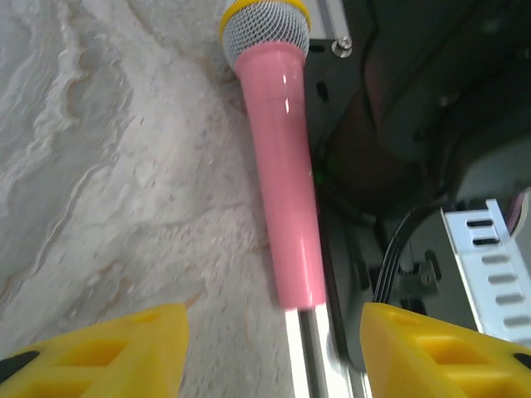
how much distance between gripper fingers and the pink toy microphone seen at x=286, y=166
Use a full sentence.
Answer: From the end effector fingertips to the pink toy microphone seen at x=286, y=166 it is 8.2 centimetres.
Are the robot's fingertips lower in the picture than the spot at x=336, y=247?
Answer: Yes.
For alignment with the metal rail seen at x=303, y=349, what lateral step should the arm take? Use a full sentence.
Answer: Lining my fingers up with the metal rail seen at x=303, y=349 takes a sideways move of 1.4 centimetres right.
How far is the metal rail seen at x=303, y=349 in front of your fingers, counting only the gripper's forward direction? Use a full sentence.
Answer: To be level with the metal rail seen at x=303, y=349, the gripper must still advance 3.9 centimetres.
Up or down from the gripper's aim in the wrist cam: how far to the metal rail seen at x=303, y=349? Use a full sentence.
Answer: In the eye-in-hand camera, the up/down gap between the gripper's aim and the metal rail seen at x=303, y=349 is 5.8 centimetres down.
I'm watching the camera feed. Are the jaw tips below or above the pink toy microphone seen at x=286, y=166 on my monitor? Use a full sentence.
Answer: In the frame, the jaw tips are below the pink toy microphone seen at x=286, y=166.
